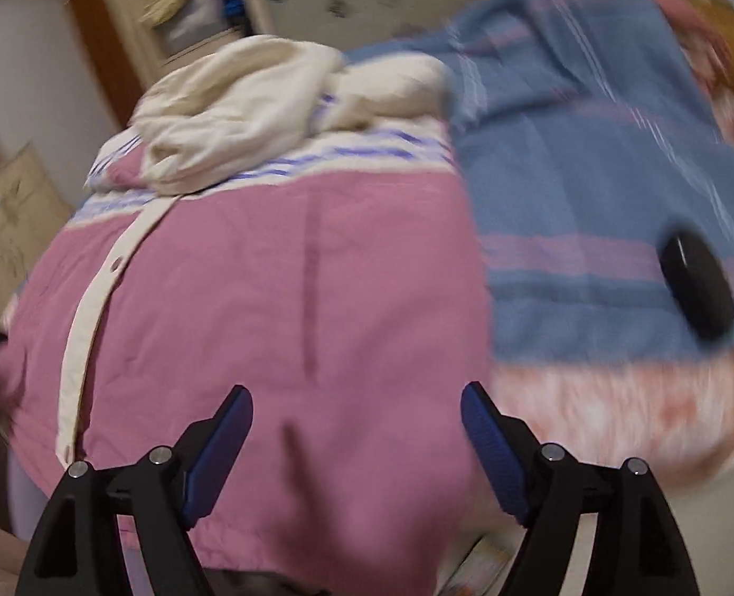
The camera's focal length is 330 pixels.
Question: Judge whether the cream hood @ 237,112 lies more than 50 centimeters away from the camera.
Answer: no

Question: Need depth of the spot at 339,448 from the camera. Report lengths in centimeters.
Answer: 12.1 centimeters

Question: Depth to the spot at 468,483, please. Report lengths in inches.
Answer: 4.3 inches

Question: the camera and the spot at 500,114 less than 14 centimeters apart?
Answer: no

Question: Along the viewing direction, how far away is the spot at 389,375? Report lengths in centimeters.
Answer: 13.6 centimeters

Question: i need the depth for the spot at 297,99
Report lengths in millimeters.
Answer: 270 millimeters

